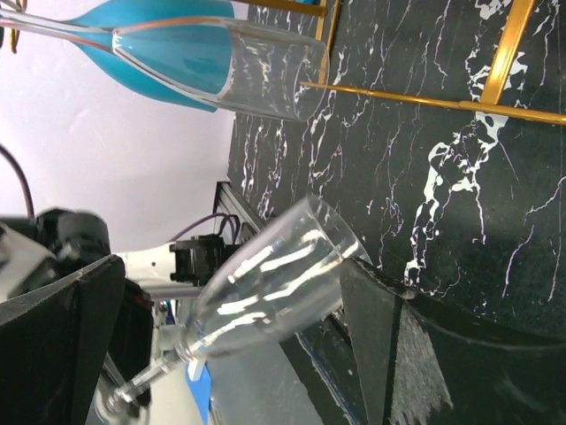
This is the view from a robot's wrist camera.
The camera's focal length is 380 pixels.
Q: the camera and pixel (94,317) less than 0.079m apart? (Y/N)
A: N
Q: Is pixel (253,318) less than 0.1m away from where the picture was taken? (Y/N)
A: N
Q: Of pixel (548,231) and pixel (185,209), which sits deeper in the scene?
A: pixel (185,209)
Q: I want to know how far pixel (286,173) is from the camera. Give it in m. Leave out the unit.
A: 0.591
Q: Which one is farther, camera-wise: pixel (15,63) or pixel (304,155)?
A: pixel (15,63)
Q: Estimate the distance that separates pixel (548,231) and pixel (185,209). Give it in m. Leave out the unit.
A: 0.767
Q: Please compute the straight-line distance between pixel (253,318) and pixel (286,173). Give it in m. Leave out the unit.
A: 0.416
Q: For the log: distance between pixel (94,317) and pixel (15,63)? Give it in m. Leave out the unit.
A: 0.768
